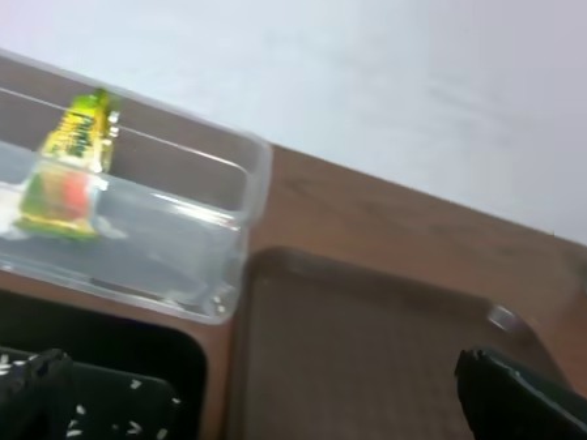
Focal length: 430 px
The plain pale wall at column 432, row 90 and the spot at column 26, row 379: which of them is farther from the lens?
The plain pale wall at column 432, row 90
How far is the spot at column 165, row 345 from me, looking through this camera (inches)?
9.9 in
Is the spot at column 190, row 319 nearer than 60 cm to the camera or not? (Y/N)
Y
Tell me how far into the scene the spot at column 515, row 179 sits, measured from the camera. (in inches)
25.9 in
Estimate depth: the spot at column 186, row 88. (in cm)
59.0 cm
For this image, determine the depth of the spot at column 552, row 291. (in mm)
539 mm
